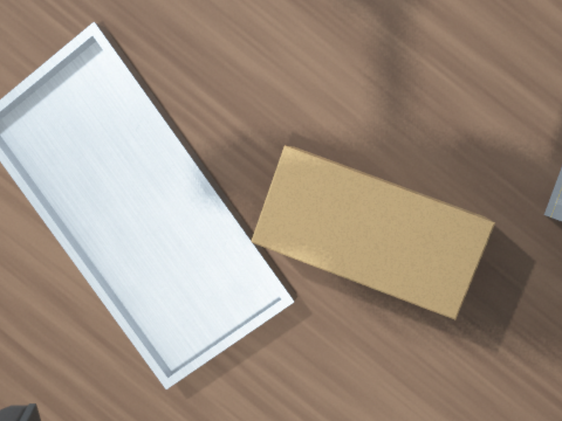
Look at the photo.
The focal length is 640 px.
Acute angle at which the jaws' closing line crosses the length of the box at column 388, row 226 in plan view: 21 degrees
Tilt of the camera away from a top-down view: 11 degrees
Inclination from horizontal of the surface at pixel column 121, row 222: 0 degrees
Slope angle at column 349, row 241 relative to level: 0 degrees
